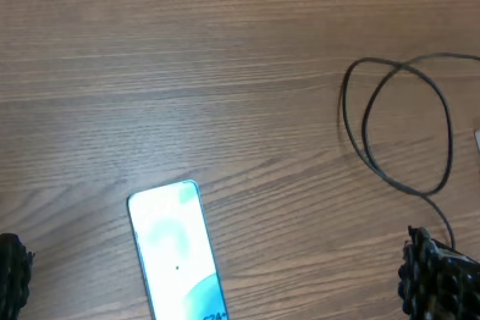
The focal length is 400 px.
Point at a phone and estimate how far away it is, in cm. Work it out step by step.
Pixel: (165, 207)
Endpoints: (142, 269), (212, 253)
Size in pixels = √((212 - 142)² + (269 - 253)²) = 72 px
Real size ≈ 7.4 cm
Depth = focal length × real size / size in pixels = 400 × 7.4 / 72 = 41.1 cm
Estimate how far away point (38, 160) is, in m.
0.39
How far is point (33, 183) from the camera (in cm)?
38.4
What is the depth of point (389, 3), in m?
0.61
